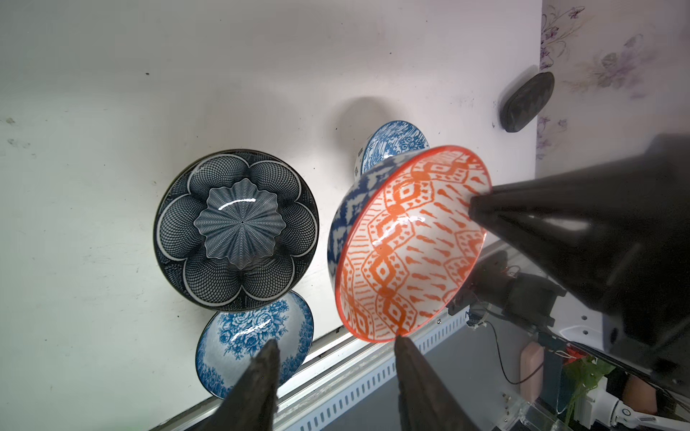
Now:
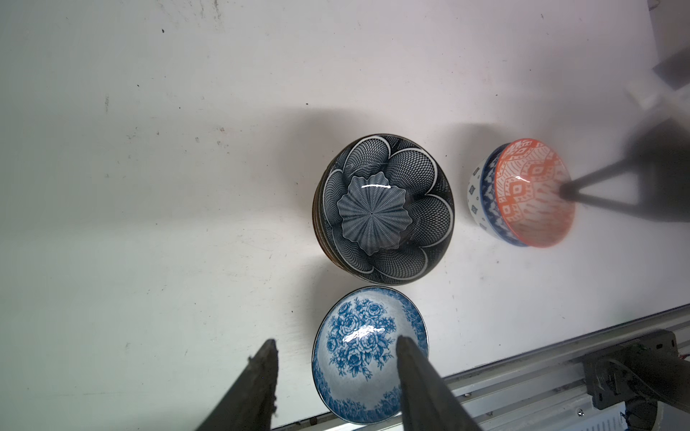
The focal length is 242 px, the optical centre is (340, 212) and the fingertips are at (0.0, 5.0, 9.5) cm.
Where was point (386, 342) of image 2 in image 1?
[281, 320]
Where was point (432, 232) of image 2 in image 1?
[299, 241]
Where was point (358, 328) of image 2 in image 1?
[252, 314]
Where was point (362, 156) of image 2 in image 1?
[212, 172]
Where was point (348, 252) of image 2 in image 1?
[210, 276]
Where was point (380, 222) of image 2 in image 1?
[252, 229]
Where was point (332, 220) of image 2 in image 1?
[187, 245]
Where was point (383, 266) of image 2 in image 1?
[252, 284]
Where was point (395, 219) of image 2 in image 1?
[269, 224]
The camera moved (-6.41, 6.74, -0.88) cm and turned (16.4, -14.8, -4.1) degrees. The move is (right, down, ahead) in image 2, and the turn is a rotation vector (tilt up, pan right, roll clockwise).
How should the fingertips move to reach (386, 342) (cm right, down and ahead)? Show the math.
In image 1: (281, 320)
Lens distortion: small
With the camera's turn undone = (281, 320) rotated by (-16.4, 14.8, 4.1) degrees = (329, 409)
Disparity in y = 409 - 342 = 67 px
Pixels from centre = 409 - 212 = 197 px
Depth = (focal length · move down - pixels from centre · move ahead) / disparity = (242 · 6.74 - 197 · (-0.88)) / 67 = (1631.08 - (-173.36)) / 67 = 1804.44 / 67 = 26.9 cm
Right of the camera ≈ 5.1 cm
Down from the camera ≈ 13.5 cm
Offset = (right, down, depth) - fingertips = (5.1, 13.5, 26.9) - (0.0, 5.0, 9.5) = (5.1, 8.5, 17.4) cm
Is that point where the fingertips would close? no
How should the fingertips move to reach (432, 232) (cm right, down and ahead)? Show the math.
In image 1: (299, 241)
Lens distortion: small
With the camera's turn undone = (299, 241) rotated by (-16.4, 14.8, 4.1) degrees = (357, 314)
Disparity in y = 314 - 232 = 82 px
Pixels from centre = 314 - 212 = 102 px
Depth = (focal length · move down - pixels from centre · move ahead) / disparity = (242 · 6.74 - 102 · (-0.88)) / 82 = (1631.08 - (-89.76)) / 82 = 1720.84 / 82 = 21.0 cm
Right of the camera = (x - centre x) · depth / focal length = (432 - 340) · 21.0 / 242 = 8.0 cm
Down from the camera = (y - centre y) · depth / focal length = (232 - 212) · 21.0 / 242 = 1.7 cm
Offset = (right, down, depth) - fingertips = (8.0, 1.7, 21.0) - (0.0, 5.0, 9.5) = (8.0, -3.3, 11.5) cm
Is that point where the fingertips would close? no
